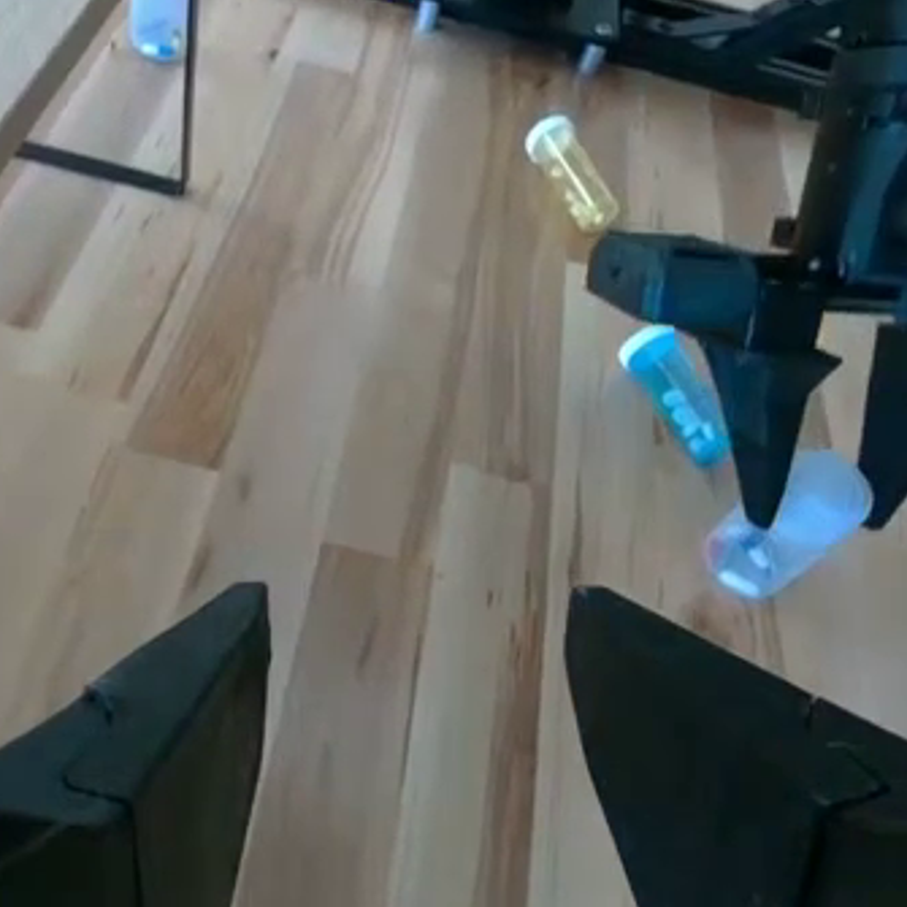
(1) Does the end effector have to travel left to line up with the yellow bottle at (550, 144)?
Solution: no
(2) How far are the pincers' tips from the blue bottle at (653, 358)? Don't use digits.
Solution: thirty-two centimetres
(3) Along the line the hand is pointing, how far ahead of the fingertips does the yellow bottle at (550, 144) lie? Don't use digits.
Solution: forty centimetres
